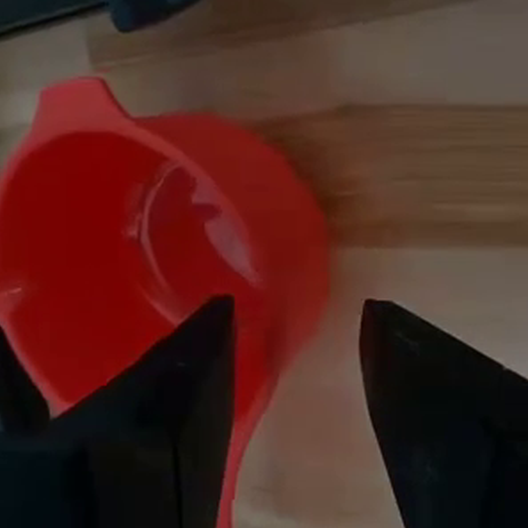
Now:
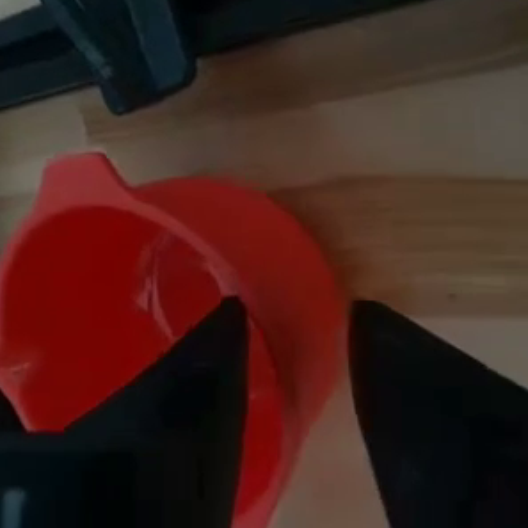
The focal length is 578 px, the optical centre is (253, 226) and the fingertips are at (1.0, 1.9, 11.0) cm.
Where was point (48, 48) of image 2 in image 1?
out of view
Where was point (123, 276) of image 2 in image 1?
[123, 202]
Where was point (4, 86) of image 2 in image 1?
[8, 5]
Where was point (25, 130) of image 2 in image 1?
[26, 57]
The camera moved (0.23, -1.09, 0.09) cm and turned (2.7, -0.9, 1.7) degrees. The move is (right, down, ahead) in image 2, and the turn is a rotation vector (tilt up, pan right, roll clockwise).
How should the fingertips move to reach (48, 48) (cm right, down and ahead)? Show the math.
Match in image 1: out of view, so can't triangulate
Estimated depth ≈ 13.7 cm
Right of the camera = (x - centre x) * depth / focal length = (48 - 253) * 13.7 / 578 = -4.9 cm
Down from the camera = (y - centre y) * depth / focal length = (48 - 226) * 13.7 / 578 = -4.2 cm
From the fingertips = (right, down, depth) - fingertips = (-4.9, -4.2, 13.7) - (1.0, 1.9, 11.0) = (-5.9, -6.1, 2.7) cm
Between the fingers? no
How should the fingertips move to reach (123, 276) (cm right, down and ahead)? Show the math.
Match in image 1: (123, 202)
Lens distortion: small
Without the rotation = (123, 202) rotated by (-2.7, 0.9, -1.7) degrees = (132, 233)
Shift in y = 233 - 276 = -43 px
Pixels from centre = 233 - 226 = 7 px
Depth = (focal length * move down - pixels from centre * move ahead) / shift = (578 * (-1.09) - 7 * 0.09) / (-43) = (-630.02 - 0.63) / (-43) = -630.65 / (-43) = 14.7 cm
Right of the camera = (x - centre x) * depth / focal length = (123 - 253) * 14.7 / 578 = -3.3 cm
Down from the camera = (y - centre y) * depth / focal length = (276 - 226) * 14.7 / 578 = 1.3 cm
From the fingertips = (right, down, depth) - fingertips = (-3.3, 1.3, 14.7) - (1.0, 1.9, 11.0) = (-4.3, -0.6, 3.7) cm
Between the fingers? no
